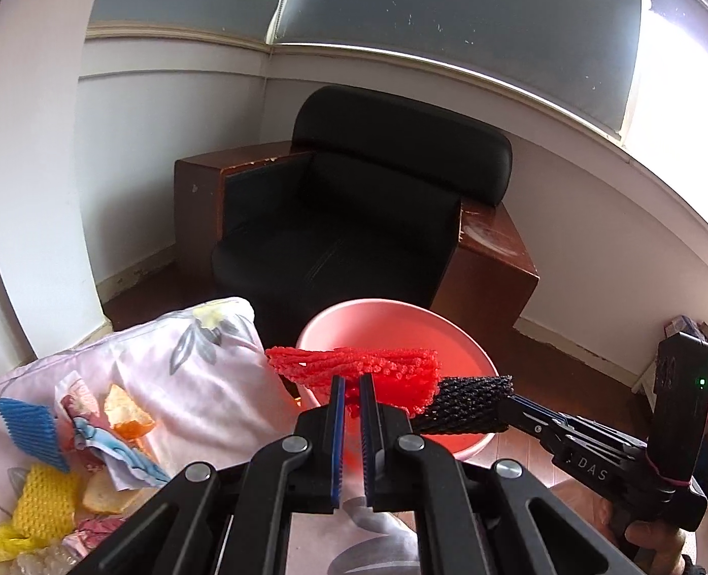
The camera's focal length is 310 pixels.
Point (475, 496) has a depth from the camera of 63 millimetres.
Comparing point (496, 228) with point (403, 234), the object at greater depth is point (403, 234).
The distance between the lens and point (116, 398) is 215 millimetres.
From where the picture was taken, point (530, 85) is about 848 millimetres away.
